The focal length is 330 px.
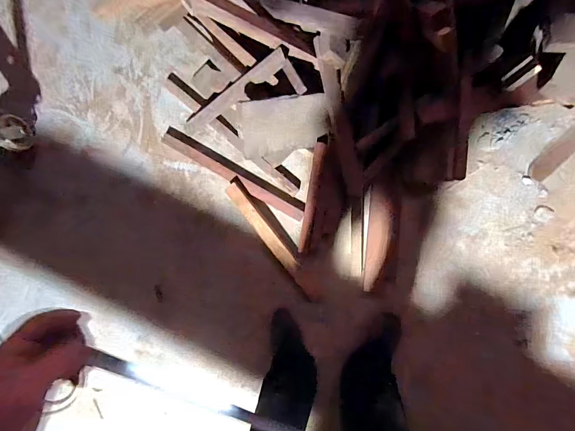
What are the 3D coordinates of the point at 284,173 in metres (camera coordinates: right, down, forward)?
(-0.011, -0.138, 1.085)

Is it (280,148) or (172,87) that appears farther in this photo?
(172,87)

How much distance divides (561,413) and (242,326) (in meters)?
1.06

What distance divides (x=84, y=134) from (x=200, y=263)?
0.63 meters

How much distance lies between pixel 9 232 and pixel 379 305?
4.437ft

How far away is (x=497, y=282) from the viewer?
101.4 cm

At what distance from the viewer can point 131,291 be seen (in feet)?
4.08

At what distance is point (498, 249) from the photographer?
1011mm

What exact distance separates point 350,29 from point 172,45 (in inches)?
23.30

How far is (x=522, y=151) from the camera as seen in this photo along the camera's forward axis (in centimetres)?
100.2

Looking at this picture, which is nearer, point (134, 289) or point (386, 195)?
point (386, 195)

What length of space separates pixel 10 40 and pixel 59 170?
0.50 m

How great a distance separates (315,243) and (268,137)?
1.199ft

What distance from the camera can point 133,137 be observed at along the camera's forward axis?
1187 millimetres

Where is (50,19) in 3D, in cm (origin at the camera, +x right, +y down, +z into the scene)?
(-88.8, -73.4, 123.9)

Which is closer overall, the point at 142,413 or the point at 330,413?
the point at 330,413

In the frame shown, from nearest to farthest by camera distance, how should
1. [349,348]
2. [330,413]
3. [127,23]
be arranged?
[330,413] → [349,348] → [127,23]

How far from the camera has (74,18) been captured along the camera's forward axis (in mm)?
1214

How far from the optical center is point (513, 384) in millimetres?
1096

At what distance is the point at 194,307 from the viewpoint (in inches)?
50.07

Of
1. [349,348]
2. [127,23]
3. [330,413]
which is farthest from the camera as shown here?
[127,23]

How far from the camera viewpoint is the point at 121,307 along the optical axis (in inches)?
45.96

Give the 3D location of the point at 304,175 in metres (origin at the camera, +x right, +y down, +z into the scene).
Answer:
(0.055, -0.128, 1.062)
